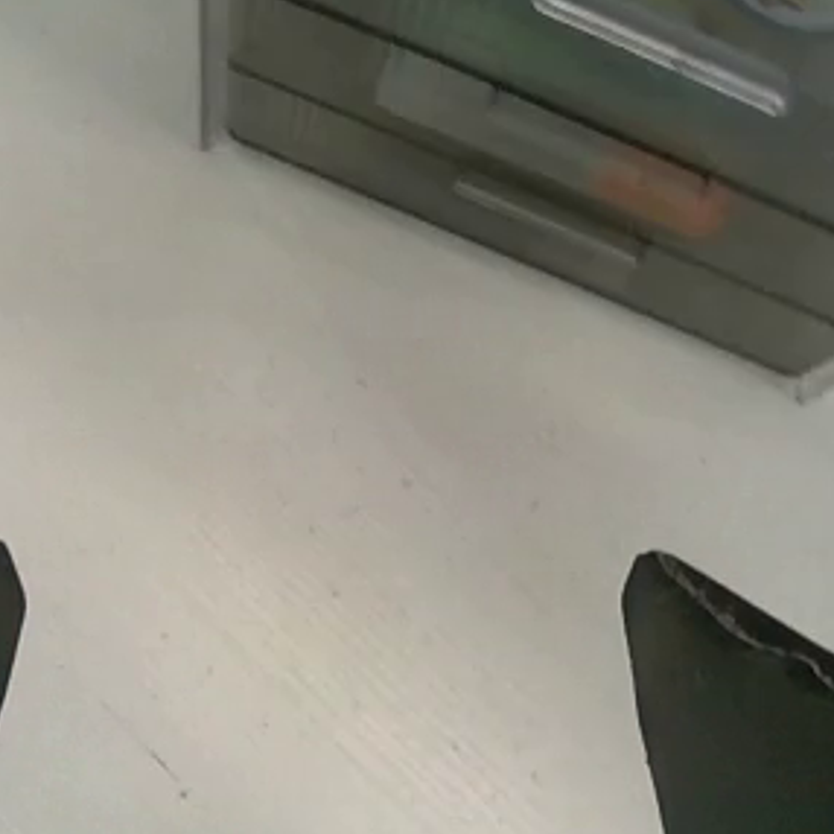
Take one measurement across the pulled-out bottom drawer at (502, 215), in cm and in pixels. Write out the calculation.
True size ≈ 22.9 cm
Edge pixels: (231, 99), (829, 356)
Apparent size = sqrt((829 - 231)^2 + (356 - 99)^2) = 651 px
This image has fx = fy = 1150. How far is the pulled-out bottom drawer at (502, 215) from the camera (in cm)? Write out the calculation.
Depth = focal length * true size / apparent size = 1150 * 22.9 / 651 = 40.5 cm
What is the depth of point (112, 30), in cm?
42.0
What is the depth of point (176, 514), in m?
0.38
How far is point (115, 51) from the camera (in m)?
0.42
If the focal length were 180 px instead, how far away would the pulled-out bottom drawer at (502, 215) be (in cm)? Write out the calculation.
Depth = focal length * true size / apparent size = 180 * 22.9 / 651 = 6.3 cm
